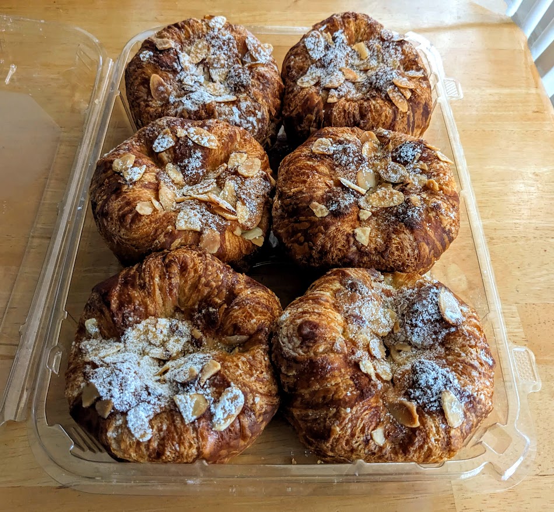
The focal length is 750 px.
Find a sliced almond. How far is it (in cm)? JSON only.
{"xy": [227, 408], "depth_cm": 35.7}
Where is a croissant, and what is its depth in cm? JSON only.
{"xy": [382, 368], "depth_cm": 37.3}
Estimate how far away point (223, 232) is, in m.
0.417
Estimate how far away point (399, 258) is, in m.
0.412
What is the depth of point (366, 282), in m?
0.398
